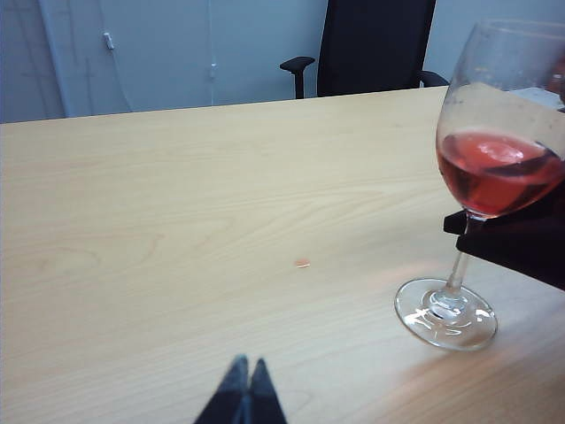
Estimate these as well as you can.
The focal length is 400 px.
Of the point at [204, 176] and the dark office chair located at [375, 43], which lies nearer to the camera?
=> That's the point at [204, 176].
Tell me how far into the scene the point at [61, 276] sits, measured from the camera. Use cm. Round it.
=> Maybe 33 cm.
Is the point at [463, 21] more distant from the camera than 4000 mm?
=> No.
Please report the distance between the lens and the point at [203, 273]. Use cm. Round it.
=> The depth is 34 cm.
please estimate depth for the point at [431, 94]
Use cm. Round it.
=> It's 85 cm away.
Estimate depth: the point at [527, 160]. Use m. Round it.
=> About 0.20 m from the camera.
